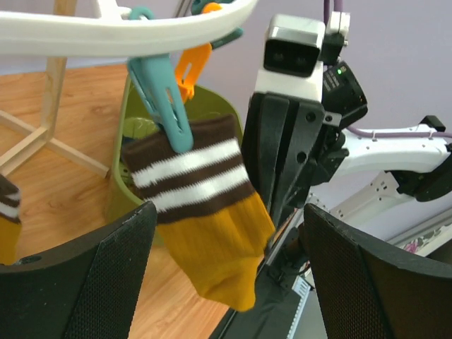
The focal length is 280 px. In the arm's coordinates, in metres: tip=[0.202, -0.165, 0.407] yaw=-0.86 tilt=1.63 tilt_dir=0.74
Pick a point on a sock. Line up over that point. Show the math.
Sock: at (212, 241)
Going straight down, the gripper lands: below the image
Offset right in the image ≈ 0.013 m
Offset up in the image ≈ 0.009 m
Image right, in the arm's axes = (cos(yaw), sin(yaw)) = (cos(-0.86), sin(-0.86)) = (0.652, -0.758)
Image up, in the arm's axes = (-sin(yaw), cos(yaw)) = (0.758, 0.652)
Move = offset right · image right + offset up · image up = 0.013 · (0.652, -0.758) + 0.009 · (0.758, 0.652) = (0.015, -0.004) m
Target = tip + move = (0.202, -0.165) + (0.015, -0.004) = (0.217, -0.169) m
Length of the move = √(0.015² + (-0.004)²) = 0.016 m
Already lined up (within 0.02 m)? 0.016 < 0.02, so yes
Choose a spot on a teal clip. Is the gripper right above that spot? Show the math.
Teal clip: at (166, 99)
Going straight down, the gripper lands: below the image
Offset right in the image ≈ -0.050 m
Offset up in the image ≈ 0.039 m
Image right, in the arm's axes = (cos(yaw), sin(yaw)) = (cos(-0.86), sin(-0.86)) = (0.652, -0.758)
Image up, in the arm's axes = (-sin(yaw), cos(yaw)) = (0.758, 0.652)
Move = offset right · image right + offset up · image up = -0.050 · (0.652, -0.758) + 0.039 · (0.758, 0.652) = (-0.003, 0.063) m
Target = tip + move = (0.202, -0.165) + (-0.003, 0.063) = (0.199, -0.102) m
Length of the move = √((-0.003)² + 0.063²) = 0.063 m
Lined up (within 0.02 m)? 0.063 ≥ 0.02, so no
